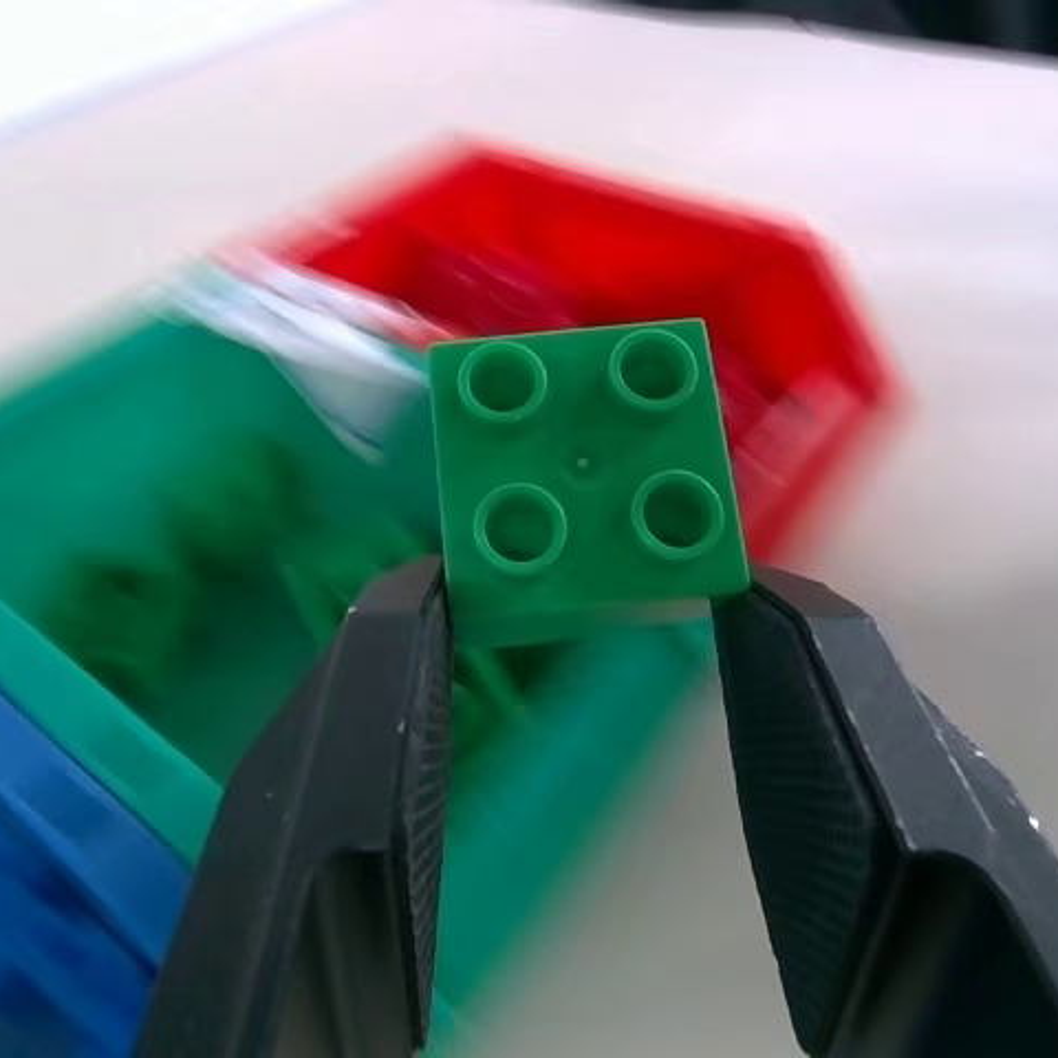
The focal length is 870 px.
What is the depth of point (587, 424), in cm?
9.8
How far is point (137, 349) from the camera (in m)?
0.226
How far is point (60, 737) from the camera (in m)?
0.143
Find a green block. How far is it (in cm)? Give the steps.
Pixel: (591, 519)
Opposite edges: (567, 332), (603, 625)
Apparent size = √((603 − 567)² + (625 − 332)²) = 295 px
Real size ≈ 3.4 cm
Depth = focal length × real size / apparent size = 870 × 3.4 / 295 = 10.0 cm
